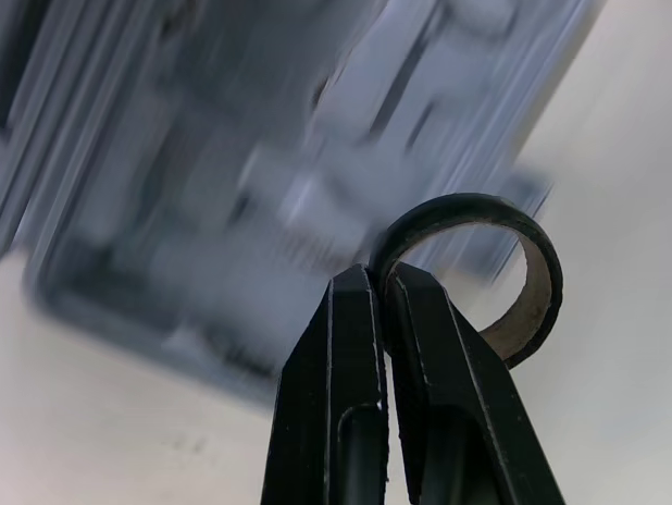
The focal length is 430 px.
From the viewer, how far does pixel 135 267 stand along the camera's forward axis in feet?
0.50

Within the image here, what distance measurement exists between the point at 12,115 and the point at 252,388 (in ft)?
0.39

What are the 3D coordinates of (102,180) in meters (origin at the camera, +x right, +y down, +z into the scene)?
(-0.075, -0.023, 0.135)

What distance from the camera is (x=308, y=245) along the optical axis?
15.4 centimetres

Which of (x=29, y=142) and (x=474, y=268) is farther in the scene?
(x=474, y=268)

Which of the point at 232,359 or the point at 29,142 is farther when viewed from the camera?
the point at 232,359

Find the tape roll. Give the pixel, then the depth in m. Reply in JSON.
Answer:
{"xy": [542, 272], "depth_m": 0.085}

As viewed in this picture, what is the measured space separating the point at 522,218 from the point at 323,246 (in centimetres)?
8.4

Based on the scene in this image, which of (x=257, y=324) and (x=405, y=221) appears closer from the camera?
(x=405, y=221)

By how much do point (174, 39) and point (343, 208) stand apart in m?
0.07

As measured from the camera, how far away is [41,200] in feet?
0.44

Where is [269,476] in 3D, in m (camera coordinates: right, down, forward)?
(-0.008, 0.028, 0.053)

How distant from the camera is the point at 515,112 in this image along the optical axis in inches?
5.76

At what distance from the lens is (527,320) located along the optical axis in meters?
0.09

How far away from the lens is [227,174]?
14.7cm

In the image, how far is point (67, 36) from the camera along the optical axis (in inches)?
4.82

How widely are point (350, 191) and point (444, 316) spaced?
87 millimetres

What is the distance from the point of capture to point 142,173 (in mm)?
140
